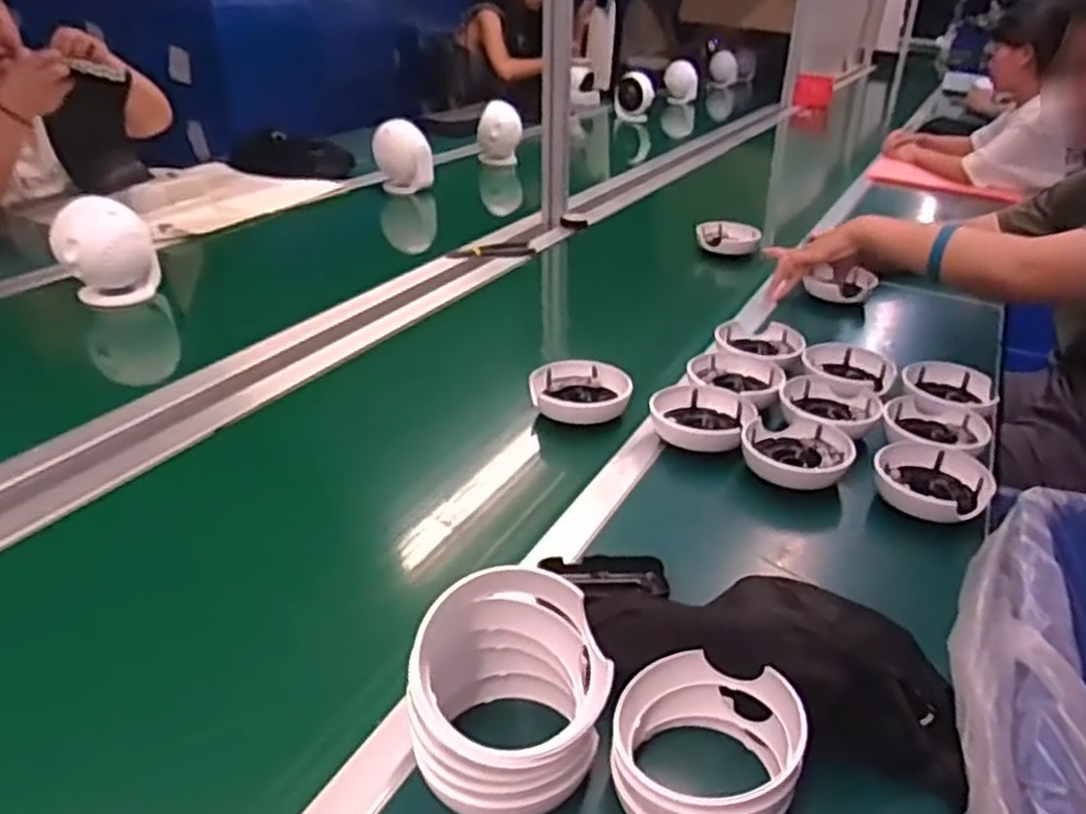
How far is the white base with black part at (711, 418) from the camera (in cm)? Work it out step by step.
Endpoints: (650, 399), (759, 419)
Physical span ≈ 12.4 cm
Span in pixels = √((759 − 650)² + (419 − 399)²) = 111 px
Focal length ≈ 810 px
Depth = focal length × physical span ÷ span in pixels = 810 × 12.4 ÷ 111 = 90.5 cm
